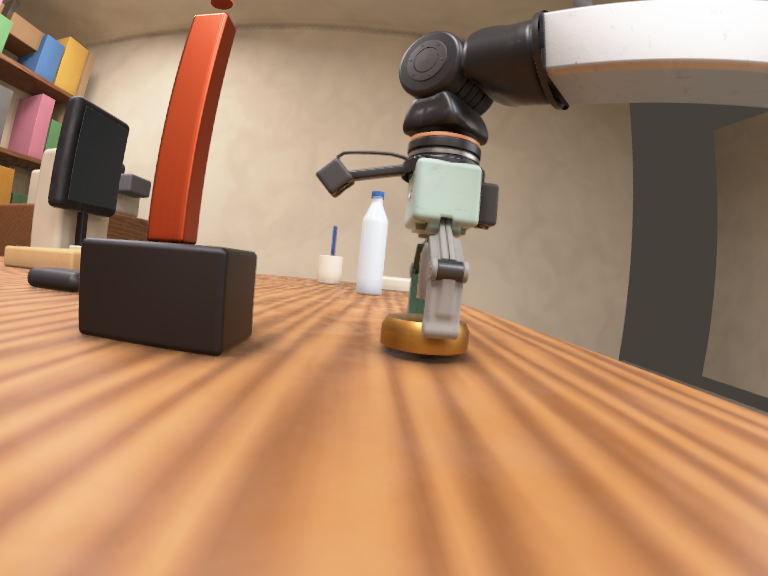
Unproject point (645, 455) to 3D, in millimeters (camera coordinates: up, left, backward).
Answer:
(-70, -109, -128)

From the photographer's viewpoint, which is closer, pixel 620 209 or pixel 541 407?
pixel 541 407

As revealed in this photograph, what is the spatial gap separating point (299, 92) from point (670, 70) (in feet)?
10.973

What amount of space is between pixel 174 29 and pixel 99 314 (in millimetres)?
4075

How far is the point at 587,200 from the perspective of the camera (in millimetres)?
3216

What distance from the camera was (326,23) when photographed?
2.932 m

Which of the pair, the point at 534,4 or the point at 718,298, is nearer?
the point at 534,4

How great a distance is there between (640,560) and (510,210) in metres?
3.348

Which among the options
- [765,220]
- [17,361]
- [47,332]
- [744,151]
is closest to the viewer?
[17,361]

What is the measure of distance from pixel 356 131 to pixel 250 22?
1.520 metres

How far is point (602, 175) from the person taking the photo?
3215mm

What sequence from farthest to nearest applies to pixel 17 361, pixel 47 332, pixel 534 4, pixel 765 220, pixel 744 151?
pixel 744 151
pixel 765 220
pixel 534 4
pixel 47 332
pixel 17 361

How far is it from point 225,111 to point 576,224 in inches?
128.39

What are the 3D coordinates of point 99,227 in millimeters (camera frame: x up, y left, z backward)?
(268, 1259, -1408)

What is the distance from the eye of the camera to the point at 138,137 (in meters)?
2.932

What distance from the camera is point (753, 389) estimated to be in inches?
105.79

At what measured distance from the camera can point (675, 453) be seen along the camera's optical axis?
126 millimetres

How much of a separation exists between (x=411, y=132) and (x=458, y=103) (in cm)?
4.9

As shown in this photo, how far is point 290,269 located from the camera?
308.8cm

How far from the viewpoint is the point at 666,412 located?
180mm

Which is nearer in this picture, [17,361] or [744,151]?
[17,361]

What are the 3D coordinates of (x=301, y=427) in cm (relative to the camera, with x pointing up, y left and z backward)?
(-5.5, 3.3, -14.6)

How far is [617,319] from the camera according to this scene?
3.296 meters
